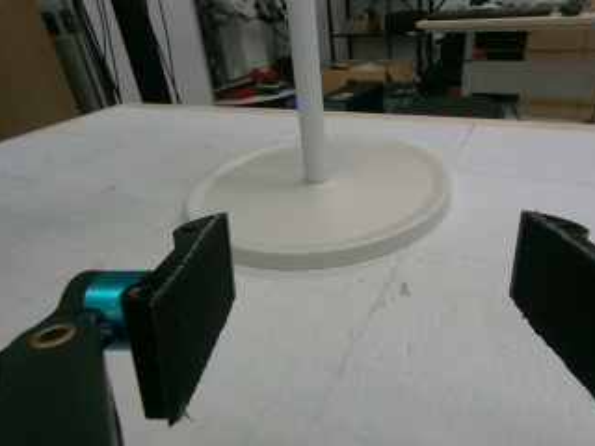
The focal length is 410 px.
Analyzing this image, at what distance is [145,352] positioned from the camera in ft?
0.226

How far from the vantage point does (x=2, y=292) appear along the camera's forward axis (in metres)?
0.267

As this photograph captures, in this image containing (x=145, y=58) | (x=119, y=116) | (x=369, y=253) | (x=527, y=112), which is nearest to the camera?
(x=369, y=253)

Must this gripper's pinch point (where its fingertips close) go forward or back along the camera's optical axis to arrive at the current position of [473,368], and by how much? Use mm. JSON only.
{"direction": "forward", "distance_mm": 56}

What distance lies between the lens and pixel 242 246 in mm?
256

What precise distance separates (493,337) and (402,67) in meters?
2.693

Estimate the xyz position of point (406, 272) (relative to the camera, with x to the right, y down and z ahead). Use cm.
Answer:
(6.3, 2.8, 22.9)

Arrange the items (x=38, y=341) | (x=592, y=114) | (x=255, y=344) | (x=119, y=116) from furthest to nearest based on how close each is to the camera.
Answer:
(x=592, y=114), (x=119, y=116), (x=255, y=344), (x=38, y=341)

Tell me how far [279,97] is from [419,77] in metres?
0.958

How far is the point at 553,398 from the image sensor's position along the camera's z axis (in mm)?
150

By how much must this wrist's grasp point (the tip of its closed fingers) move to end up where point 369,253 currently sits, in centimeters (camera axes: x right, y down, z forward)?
(2.6, 1.2, 13.1)

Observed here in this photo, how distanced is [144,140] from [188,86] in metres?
2.000

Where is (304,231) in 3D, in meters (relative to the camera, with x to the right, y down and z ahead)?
(0.005, 0.005, 0.261)

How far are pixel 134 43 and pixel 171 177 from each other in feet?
3.928

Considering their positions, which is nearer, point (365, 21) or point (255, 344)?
point (255, 344)

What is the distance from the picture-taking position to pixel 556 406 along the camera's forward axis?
0.147 m

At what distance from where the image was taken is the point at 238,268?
256 millimetres

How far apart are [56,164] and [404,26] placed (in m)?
2.922

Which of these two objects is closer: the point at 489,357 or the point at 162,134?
the point at 489,357

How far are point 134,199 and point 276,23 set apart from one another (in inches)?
127.87

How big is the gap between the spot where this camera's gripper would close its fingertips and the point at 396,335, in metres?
0.096

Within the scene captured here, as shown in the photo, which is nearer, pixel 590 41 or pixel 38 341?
pixel 38 341

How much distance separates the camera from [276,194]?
0.313m

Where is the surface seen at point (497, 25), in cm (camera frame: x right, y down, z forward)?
(71.7, -71.1, 138.5)

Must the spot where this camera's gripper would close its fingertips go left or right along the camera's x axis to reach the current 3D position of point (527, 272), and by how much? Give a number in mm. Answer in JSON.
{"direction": "right", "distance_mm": 38}

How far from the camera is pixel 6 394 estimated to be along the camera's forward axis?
5.2 centimetres

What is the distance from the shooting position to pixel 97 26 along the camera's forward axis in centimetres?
130.4
